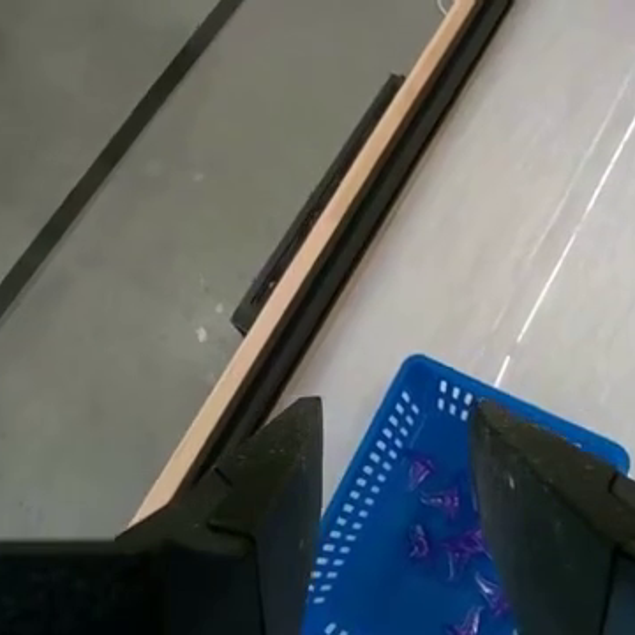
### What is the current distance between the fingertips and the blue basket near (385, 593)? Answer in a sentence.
From the end effector fingertips to the blue basket near (385, 593) it is 23.0 centimetres.

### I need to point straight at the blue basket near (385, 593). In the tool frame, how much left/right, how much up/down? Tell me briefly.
You'd move 1.1 centimetres to the right and 18.3 centimetres down.

